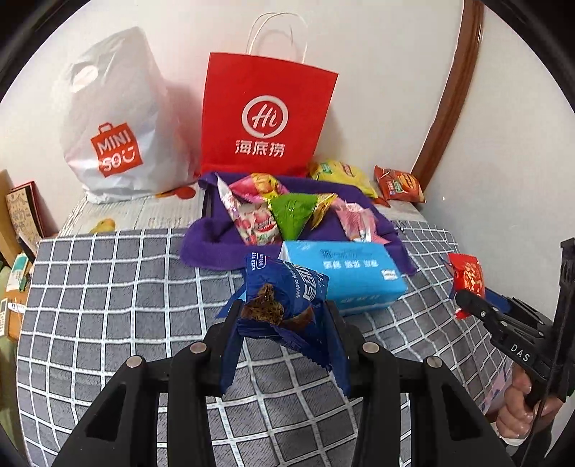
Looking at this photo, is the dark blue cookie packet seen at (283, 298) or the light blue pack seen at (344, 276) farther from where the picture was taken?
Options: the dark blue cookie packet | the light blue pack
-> the light blue pack
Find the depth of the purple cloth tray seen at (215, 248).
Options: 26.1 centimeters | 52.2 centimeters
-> 26.1 centimeters
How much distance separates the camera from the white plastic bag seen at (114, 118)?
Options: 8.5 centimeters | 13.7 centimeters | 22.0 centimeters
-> 22.0 centimeters
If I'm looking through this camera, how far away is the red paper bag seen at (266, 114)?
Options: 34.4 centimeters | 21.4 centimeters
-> 34.4 centimeters
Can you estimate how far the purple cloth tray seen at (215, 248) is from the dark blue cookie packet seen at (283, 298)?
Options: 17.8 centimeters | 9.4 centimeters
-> 17.8 centimeters
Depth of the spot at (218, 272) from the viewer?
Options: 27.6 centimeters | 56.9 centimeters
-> 27.6 centimeters
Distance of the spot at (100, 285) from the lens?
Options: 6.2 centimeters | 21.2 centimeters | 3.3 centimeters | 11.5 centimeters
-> 21.2 centimeters
